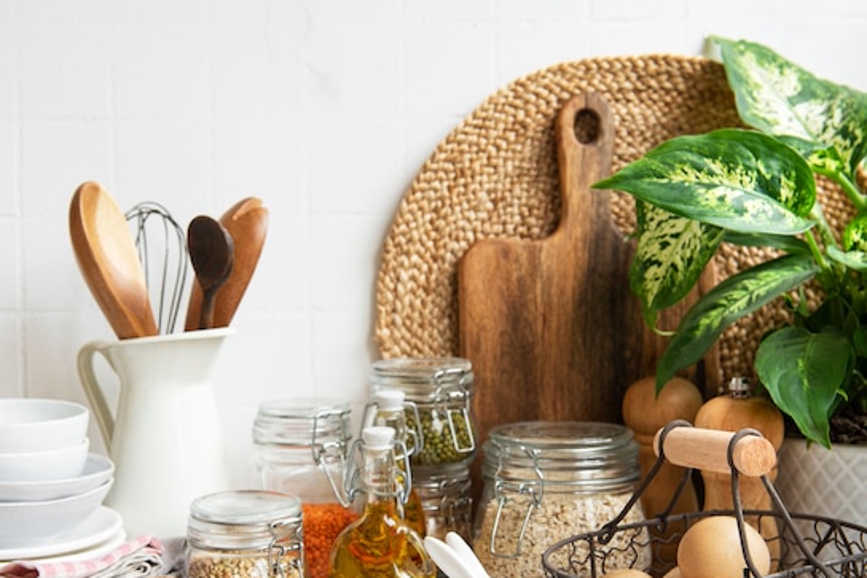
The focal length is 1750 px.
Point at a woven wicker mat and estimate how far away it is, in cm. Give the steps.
Location: (528, 191)
Opposite edges: (378, 274), (732, 96)
Span in pixels = √((732 − 378)² + (274 − 96)²) = 396 px
True span ≈ 31.2 cm
Depth = focal length × true span / span in pixels = 1750 × 31.2 / 396 = 137.9 cm
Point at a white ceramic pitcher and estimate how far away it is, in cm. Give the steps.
Location: (158, 425)
Opposite edges: (153, 336), (164, 535)
Span in pixels = √((164 − 153)² + (535 − 336)²) = 199 px
True span ≈ 14.6 cm
Depth = focal length × true span / span in pixels = 1750 × 14.6 / 199 = 128.4 cm
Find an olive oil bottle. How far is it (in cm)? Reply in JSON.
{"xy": [380, 545], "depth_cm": 119.8}
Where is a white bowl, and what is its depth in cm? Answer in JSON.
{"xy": [5, 518], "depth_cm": 114.6}
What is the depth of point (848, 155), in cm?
130.6
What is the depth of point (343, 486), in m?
1.31
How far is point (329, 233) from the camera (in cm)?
138.3
